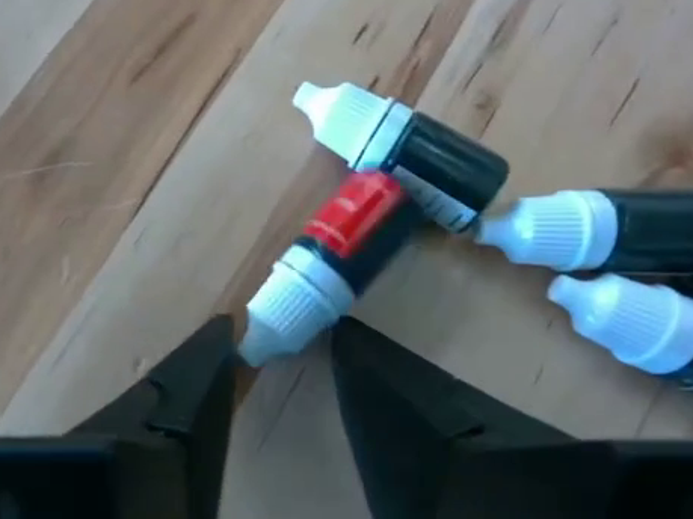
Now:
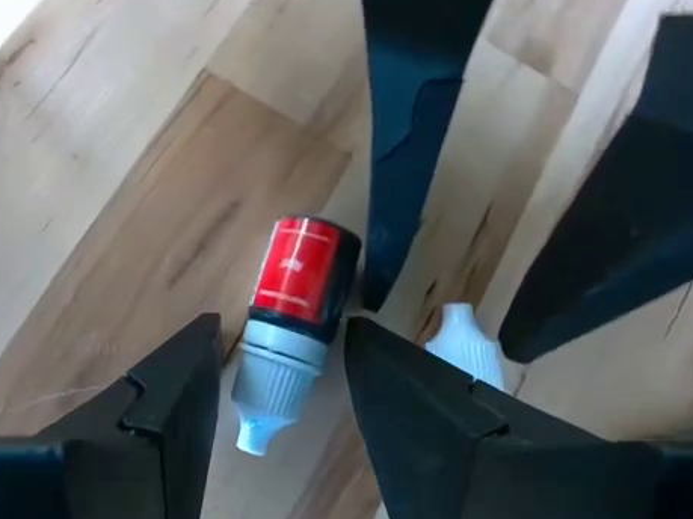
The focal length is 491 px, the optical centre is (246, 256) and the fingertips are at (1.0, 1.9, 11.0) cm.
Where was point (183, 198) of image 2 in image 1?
[146, 13]
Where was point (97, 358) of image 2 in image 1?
[67, 140]
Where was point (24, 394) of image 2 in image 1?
[3, 169]
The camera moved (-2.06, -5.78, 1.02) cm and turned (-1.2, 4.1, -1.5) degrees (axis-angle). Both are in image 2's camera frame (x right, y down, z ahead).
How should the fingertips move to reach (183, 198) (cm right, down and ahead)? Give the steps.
Match in image 1: (146, 13)
Lens distortion: small
Corrected for the turn = (146, 13) rotated by (1.2, -4.1, 1.5) degrees = (114, -7)
Disparity in y = -7 − 198 = -205 px
Pixels from centre = -7 − 256 = -263 px
Depth = (focal length × move down − pixels from centre × move ahead) / disparity = (491 × (-5.78) − (-263) × 1.02) / (-205) = (-2837.98 − (-268.26)) / (-205) = -2569.72 / (-205) = 12.5 cm
Right of the camera = (x − centre x) × depth / focal length = (183 − 246) × 12.5 / 491 = -1.6 cm
Down from the camera = (y − centre y) × depth / focal length = (198 − 256) × 12.5 / 491 = -1.5 cm
From the fingertips = (right, down, depth) − fingertips = (-1.6, -1.5, 12.5) − (1.0, 1.9, 11.0) = (-2.6, -3.4, 1.5) cm
Between the fingers? no
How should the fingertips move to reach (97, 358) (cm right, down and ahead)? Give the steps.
Match in image 1: (67, 140)
Lens distortion: small
Corrected for the turn = (67, 140) rotated by (1.2, -4.1, 1.5) degrees = (28, 120)
Disparity in y = 120 − 358 = -238 px
Pixels from centre = 120 − 256 = -136 px
Depth = (focal length × move down − pixels from centre × move ahead) / disparity = (491 × (-5.78) − (-136) × 1.02) / (-238) = (-2837.98 − (-138.72)) / (-238) = -2699.26 / (-238) = 11.3 cm
Right of the camera = (x − centre x) × depth / focal length = (97 − 246) × 11.3 / 491 = -3.4 cm
Down from the camera = (y − centre y) × depth / focal length = (358 − 256) × 11.3 / 491 = 2.3 cm
From the fingertips = (right, down, depth) − fingertips = (-3.4, 2.3, 11.3) − (1.0, 1.9, 11.0) = (-4.4, 0.4, 0.3) cm
Between the fingers? maybe
